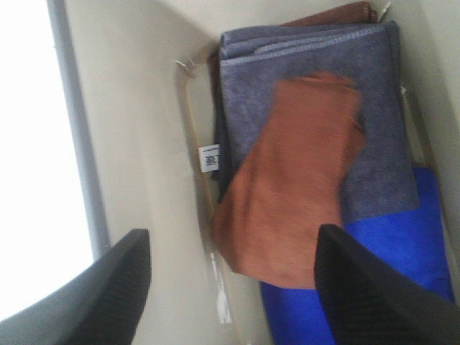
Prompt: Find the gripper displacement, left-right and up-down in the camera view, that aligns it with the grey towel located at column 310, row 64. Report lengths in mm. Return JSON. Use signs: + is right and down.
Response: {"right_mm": 78, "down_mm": -37}

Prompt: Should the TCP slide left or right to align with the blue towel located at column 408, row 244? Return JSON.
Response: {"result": "right"}

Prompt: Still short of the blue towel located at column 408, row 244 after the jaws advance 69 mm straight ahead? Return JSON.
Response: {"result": true}

